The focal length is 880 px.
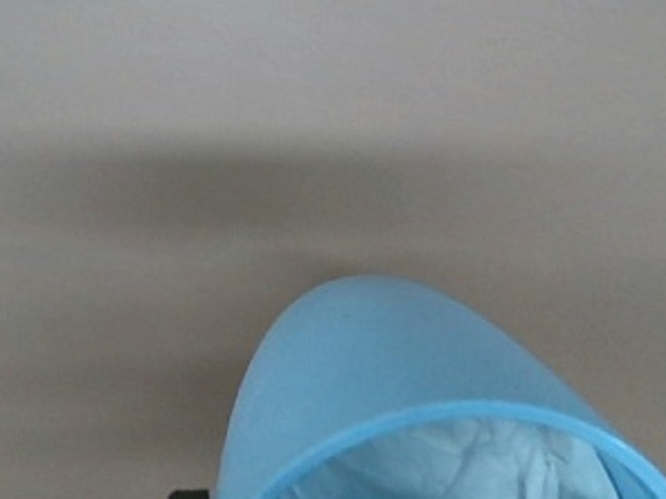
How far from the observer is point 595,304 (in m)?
0.34

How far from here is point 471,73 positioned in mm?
312

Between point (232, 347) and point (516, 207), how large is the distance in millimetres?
117

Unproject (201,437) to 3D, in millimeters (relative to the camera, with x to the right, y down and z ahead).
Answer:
(-50, 71, 333)

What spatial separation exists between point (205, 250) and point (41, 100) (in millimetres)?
79

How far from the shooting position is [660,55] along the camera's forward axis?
0.32m

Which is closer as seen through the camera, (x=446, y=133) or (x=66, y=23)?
(x=66, y=23)

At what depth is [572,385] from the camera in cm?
34.7

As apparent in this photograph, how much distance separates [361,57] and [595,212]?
10.5 cm

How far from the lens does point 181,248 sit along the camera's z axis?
12.39 inches

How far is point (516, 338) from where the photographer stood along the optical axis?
13.33 inches

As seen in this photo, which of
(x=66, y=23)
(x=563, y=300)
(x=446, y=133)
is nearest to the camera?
(x=66, y=23)

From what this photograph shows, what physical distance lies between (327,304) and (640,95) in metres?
0.15

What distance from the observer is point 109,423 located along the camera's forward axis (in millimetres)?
328

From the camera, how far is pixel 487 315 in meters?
0.34

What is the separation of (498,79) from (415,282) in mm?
79

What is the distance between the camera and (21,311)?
31.3 cm

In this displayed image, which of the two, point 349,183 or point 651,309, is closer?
point 349,183

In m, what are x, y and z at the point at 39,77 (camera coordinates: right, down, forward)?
(-0.102, -0.060, 0.294)

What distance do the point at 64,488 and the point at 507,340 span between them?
0.20m

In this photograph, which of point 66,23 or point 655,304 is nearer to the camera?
point 66,23

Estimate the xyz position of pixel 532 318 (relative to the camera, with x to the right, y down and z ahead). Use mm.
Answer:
(75, 26, 337)

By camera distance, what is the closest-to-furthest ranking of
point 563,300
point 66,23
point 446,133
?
point 66,23 < point 446,133 < point 563,300
